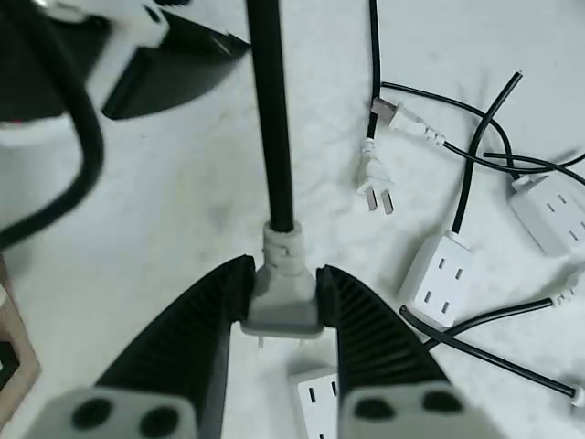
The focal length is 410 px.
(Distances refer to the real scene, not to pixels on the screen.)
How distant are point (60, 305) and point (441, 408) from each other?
0.205 meters

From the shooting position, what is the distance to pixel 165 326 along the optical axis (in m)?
0.101

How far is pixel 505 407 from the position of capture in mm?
242

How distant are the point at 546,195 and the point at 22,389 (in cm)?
31.6

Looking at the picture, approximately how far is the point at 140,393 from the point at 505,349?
0.240 meters

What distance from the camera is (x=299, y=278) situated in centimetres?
12.4

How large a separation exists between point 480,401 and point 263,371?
12.7 centimetres

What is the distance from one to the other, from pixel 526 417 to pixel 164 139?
0.274 meters

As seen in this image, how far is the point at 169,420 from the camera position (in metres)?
0.073

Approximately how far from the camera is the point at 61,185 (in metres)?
0.239

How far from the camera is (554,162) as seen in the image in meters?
0.302

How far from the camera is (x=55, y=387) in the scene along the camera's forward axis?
20.6cm

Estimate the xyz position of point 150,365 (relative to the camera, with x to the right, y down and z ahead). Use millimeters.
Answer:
(-29, 32, 88)

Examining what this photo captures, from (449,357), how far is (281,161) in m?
0.195

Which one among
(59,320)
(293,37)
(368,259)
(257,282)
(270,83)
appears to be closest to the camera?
(270,83)

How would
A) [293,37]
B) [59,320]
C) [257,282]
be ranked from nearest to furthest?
[257,282], [59,320], [293,37]

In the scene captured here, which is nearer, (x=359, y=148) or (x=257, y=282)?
(x=257, y=282)

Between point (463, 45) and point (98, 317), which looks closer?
point (98, 317)

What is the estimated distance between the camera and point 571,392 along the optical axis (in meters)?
0.244

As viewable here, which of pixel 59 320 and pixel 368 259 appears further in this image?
pixel 368 259

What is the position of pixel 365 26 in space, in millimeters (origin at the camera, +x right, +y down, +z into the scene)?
(59, -143, 316)

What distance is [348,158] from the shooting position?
0.282m

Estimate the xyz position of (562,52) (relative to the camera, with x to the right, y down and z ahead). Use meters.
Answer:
(0.226, -0.133, 0.341)
